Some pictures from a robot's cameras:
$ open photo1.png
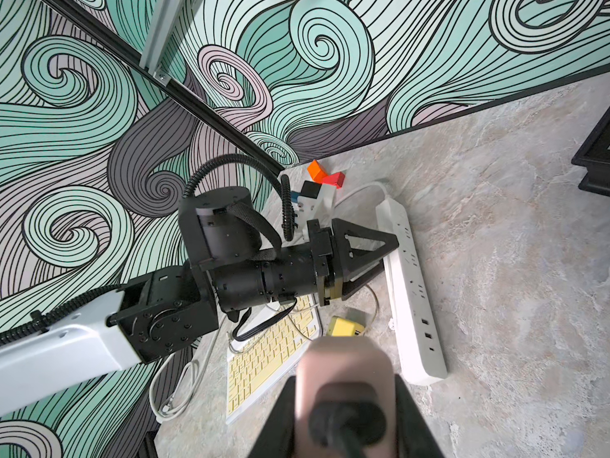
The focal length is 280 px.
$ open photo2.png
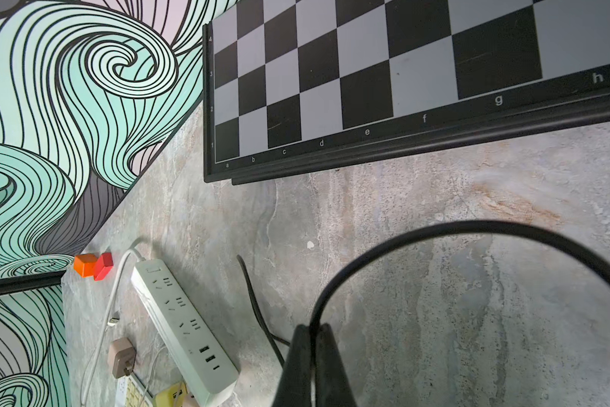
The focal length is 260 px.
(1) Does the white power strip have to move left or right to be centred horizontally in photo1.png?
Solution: left
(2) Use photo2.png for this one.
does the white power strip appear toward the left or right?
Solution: left
